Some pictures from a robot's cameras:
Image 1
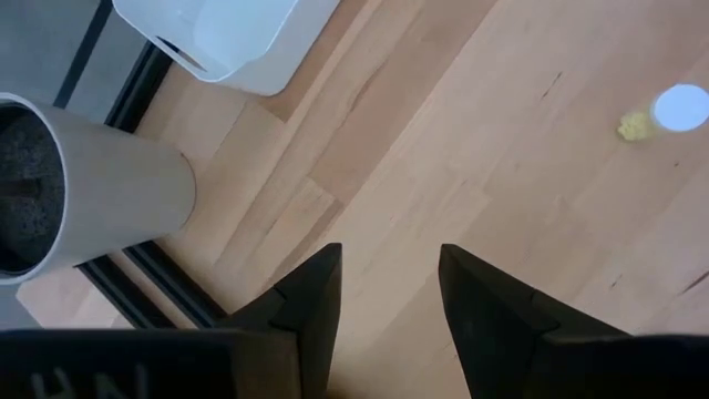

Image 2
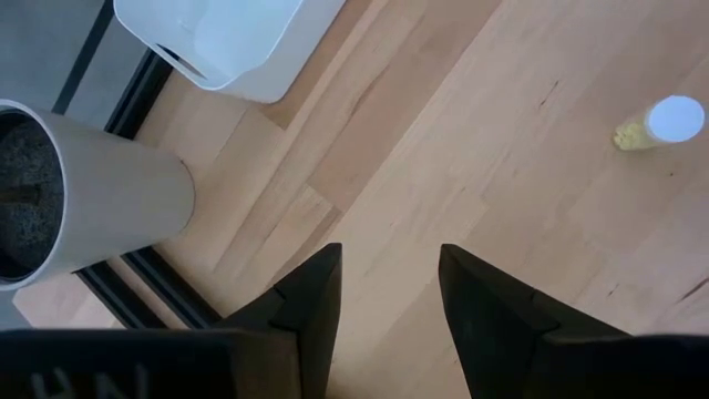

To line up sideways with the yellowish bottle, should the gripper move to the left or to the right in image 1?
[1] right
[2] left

1

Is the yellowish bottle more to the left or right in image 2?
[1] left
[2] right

2

